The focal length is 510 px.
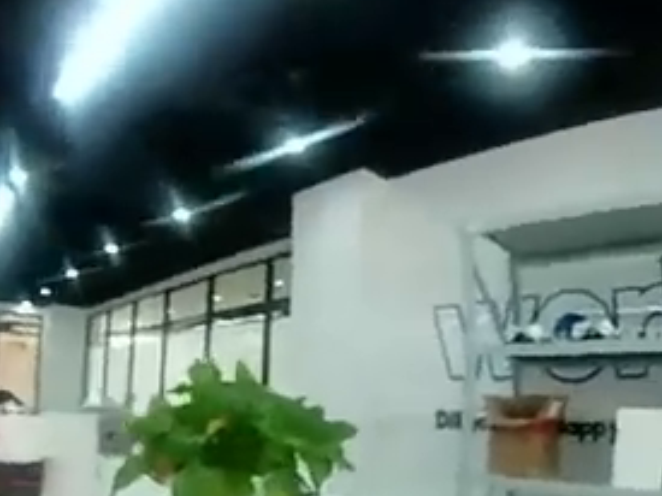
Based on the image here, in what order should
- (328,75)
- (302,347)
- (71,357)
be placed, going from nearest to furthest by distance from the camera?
(328,75), (302,347), (71,357)

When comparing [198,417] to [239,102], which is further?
[239,102]

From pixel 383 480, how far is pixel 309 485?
238.3 cm

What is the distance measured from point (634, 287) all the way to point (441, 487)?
1.526m

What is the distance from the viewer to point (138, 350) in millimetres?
5717

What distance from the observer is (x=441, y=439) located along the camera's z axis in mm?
2744

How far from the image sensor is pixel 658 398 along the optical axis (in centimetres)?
198.0

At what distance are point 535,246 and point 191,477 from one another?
2222 mm

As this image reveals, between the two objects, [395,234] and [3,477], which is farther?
[395,234]

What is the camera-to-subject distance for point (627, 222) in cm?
204.4

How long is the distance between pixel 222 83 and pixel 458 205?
1.584 meters

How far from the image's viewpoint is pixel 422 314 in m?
3.084

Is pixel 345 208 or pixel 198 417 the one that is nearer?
pixel 198 417

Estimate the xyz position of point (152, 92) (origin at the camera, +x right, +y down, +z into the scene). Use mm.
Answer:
(-1027, -996, 2918)

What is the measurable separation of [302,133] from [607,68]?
2.044 metres

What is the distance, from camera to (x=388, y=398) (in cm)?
302.8

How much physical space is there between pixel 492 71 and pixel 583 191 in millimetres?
829

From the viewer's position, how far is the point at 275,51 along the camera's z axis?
2722 mm

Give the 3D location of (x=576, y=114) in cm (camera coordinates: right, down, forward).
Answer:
(147.7, -85.7, 274.8)

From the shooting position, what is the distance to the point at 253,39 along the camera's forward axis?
8.583 feet

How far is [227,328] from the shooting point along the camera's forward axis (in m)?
5.023

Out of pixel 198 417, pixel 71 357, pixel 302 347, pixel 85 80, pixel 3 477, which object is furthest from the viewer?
pixel 71 357

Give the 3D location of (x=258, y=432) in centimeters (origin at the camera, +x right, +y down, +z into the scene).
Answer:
(-9.2, 24.3, 64.0)
